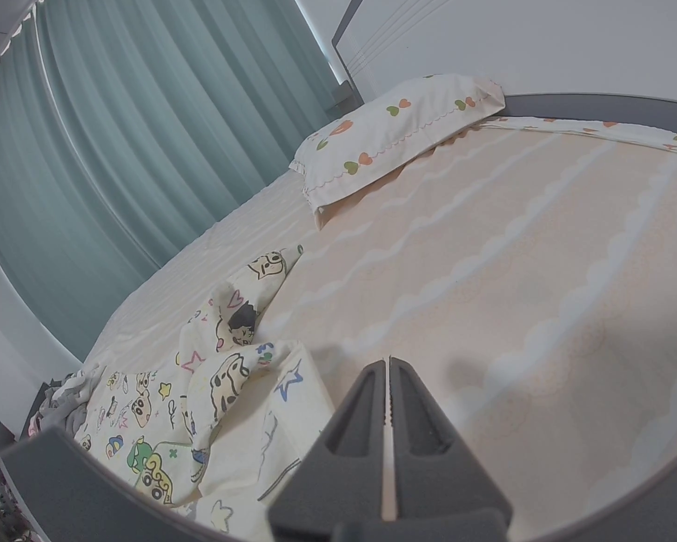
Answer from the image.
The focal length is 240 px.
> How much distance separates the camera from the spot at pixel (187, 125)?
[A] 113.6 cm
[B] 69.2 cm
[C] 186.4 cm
A
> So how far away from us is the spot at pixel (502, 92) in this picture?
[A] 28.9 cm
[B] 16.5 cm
A
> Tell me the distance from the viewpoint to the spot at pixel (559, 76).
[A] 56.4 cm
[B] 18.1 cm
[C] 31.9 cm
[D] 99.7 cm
B
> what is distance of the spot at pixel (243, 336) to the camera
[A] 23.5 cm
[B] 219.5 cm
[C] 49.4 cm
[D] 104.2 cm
A
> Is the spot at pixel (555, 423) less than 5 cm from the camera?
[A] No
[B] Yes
A
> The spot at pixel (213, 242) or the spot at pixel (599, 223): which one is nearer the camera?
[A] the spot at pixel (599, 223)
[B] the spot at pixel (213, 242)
A
